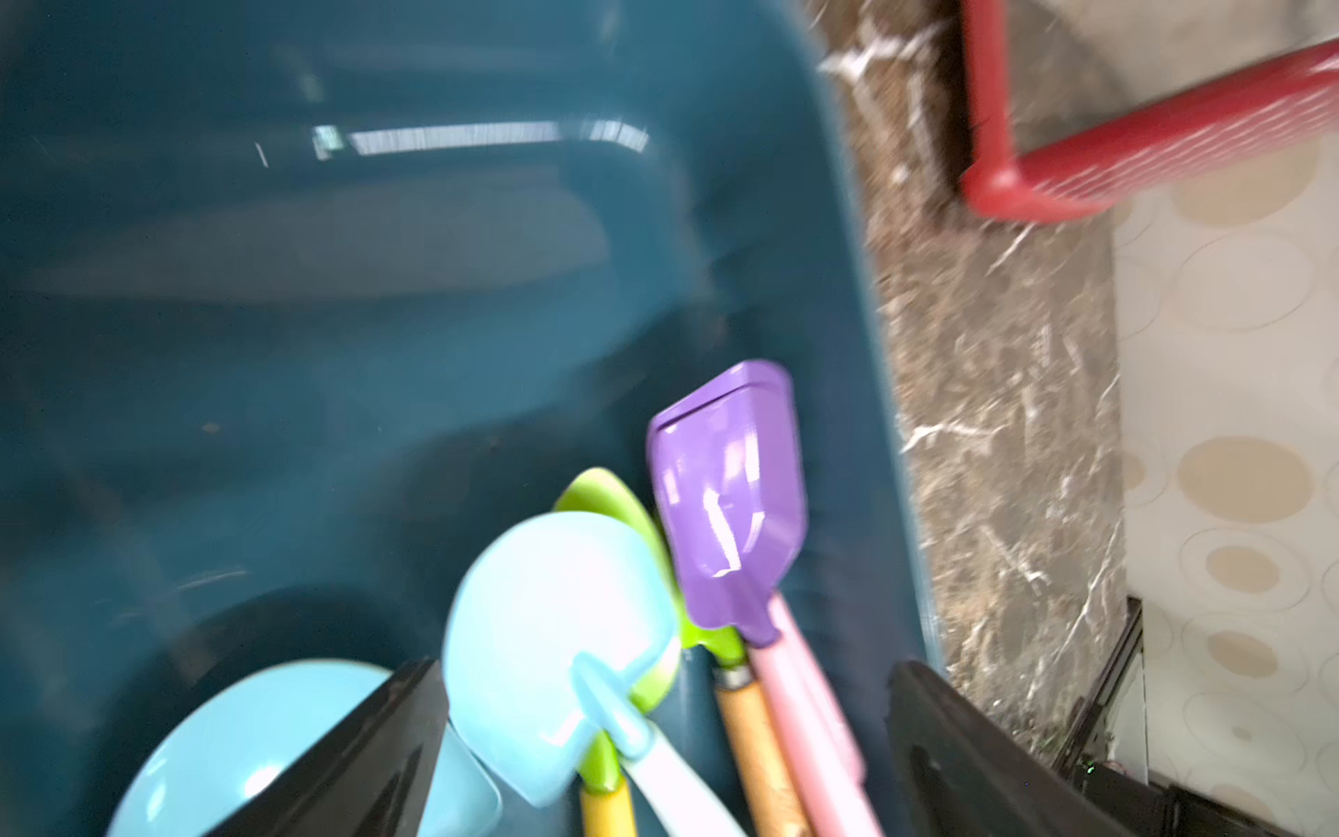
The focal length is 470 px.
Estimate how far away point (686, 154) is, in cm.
18.6
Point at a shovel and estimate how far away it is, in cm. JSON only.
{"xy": [560, 626], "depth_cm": 14.4}
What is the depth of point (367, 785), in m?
0.072
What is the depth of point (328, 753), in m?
0.068
